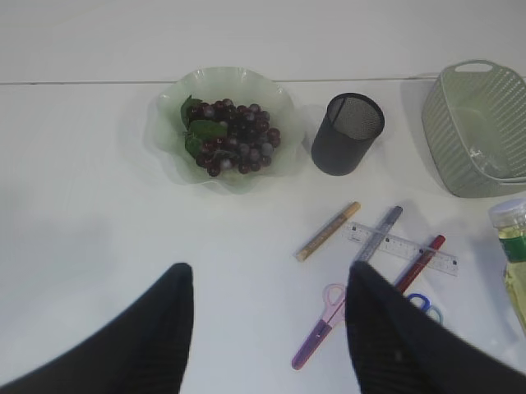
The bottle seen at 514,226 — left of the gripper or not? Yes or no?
no
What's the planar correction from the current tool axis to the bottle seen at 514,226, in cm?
right: 27.0 cm, down: 13.1 cm
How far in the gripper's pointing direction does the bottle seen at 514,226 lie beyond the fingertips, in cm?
30.1 cm
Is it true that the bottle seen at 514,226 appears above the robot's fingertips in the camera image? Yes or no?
yes
